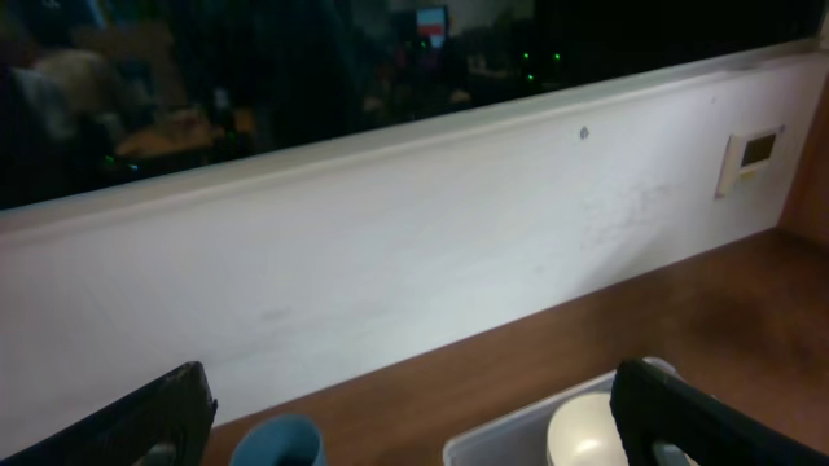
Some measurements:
What offset, measured in the gripper's frame, separates the fingertips from the blue cup at (x=283, y=442)?
A. left by 5.6 inches / down by 12.8 inches / forward by 9.2 inches B. left by 5.6 inches / up by 12.8 inches / forward by 9.2 inches C. right by 5.6 inches / up by 12.8 inches / forward by 9.2 inches D. right by 5.6 inches / down by 12.8 inches / forward by 9.2 inches
Answer:
A. left by 5.6 inches / down by 12.8 inches / forward by 9.2 inches
